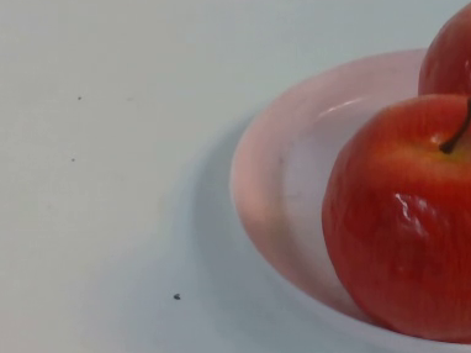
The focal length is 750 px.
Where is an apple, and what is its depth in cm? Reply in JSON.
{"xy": [451, 200], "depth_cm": 21.3}
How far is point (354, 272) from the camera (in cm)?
23.8
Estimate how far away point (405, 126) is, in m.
0.233
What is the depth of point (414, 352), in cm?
24.7
